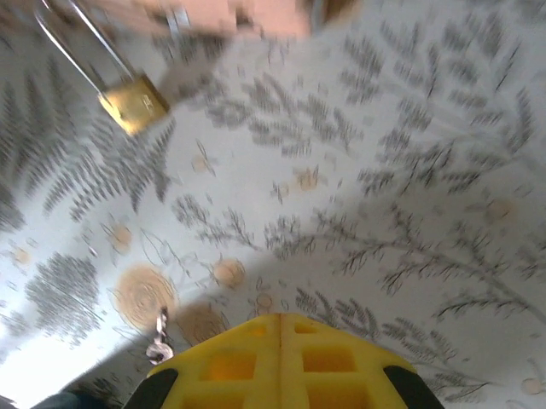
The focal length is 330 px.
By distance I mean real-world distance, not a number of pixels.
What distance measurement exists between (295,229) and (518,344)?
125 millimetres

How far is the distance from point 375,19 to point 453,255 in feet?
0.42

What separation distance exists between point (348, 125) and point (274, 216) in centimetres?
6.3

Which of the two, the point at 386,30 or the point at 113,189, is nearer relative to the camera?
the point at 386,30

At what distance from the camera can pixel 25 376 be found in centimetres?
22.6

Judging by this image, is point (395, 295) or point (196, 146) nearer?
point (395, 295)

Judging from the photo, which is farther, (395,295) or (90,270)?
(90,270)

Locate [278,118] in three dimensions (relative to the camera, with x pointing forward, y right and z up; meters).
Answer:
(0.185, 0.002, 0.047)

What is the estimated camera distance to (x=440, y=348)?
171 millimetres

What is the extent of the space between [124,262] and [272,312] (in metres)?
0.10

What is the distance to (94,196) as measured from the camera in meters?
0.21

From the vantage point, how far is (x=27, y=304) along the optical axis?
224 mm

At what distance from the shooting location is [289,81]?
0.18 m

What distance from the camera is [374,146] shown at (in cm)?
17.5

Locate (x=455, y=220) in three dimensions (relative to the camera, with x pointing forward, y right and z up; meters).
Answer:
(0.168, 0.092, -0.008)

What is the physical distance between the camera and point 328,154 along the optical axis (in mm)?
180

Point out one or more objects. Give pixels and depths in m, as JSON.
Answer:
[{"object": "key", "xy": [159, 343], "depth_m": 0.204}, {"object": "padlock", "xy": [133, 104], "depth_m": 0.182}]

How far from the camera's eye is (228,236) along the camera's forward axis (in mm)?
193
